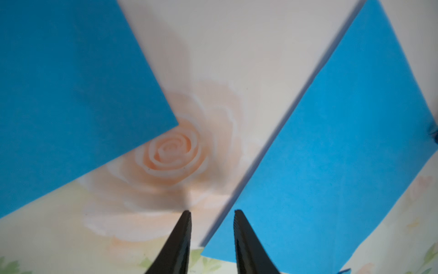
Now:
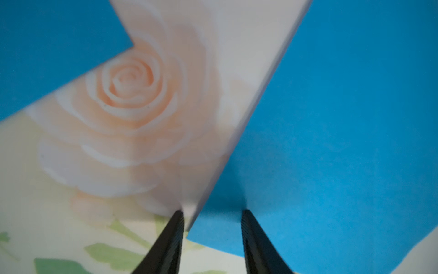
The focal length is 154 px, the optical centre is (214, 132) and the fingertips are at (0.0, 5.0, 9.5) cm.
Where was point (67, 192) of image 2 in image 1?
[105, 241]
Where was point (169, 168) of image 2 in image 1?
[195, 212]
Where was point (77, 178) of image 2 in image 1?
[116, 229]
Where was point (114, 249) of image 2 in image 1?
out of view
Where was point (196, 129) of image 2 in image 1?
[219, 181]
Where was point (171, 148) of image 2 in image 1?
[198, 197]
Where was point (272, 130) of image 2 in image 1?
[272, 175]
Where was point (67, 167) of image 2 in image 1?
[108, 221]
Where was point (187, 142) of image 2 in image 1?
[212, 191]
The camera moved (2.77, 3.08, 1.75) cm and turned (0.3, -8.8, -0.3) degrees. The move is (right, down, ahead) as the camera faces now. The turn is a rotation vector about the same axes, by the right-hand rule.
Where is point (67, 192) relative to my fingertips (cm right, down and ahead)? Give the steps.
Same point in image 1: (105, 241)
Lens distortion: small
Corrected for the turn = (105, 241) rotated by (-0.3, 8.8, 0.3) degrees = (136, 232)
Shift in x = 136 - 67 = 69 px
Pixels from centre = 136 - 214 = -78 px
Depth = (focal length · move right - pixels from centre · move ahead) / shift = (154 · 2.77 - (-78) · 1.75) / 69 = (426.58 - (-136.5)) / 69 = 563.08 / 69 = 8.2 cm
Right of the camera ≈ -7.8 cm
Down from the camera ≈ 3.0 cm
From the fingertips = (right, down, depth) - fingertips = (-7.8, 3.0, 8.2) - (0.0, 5.0, 9.5) = (-7.8, -2.0, -1.3) cm
Between the fingers? no
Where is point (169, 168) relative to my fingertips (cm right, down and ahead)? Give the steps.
Same point in image 1: (195, 212)
Lens distortion: small
Corrected for the turn = (195, 212) rotated by (-0.3, 8.8, 0.3) degrees = (218, 212)
Shift in x = 218 - 169 = 49 px
Pixels from centre = 218 - 214 = 4 px
Depth = (focal length · move right - pixels from centre · move ahead) / shift = (154 · 2.77 - 4 · 1.75) / 49 = (426.58 - 7) / 49 = 419.58 / 49 = 8.6 cm
Right of the camera = (x - centre x) · depth / focal length = (169 - 214) · 8.6 / 154 = -2.5 cm
Down from the camera = (y - centre y) · depth / focal length = (168 - 132) · 8.6 / 154 = 2.0 cm
From the fingertips = (right, down, depth) - fingertips = (-2.5, 2.0, 8.6) - (0.0, 5.0, 9.5) = (-2.5, -3.0, -0.9) cm
Between the fingers? no
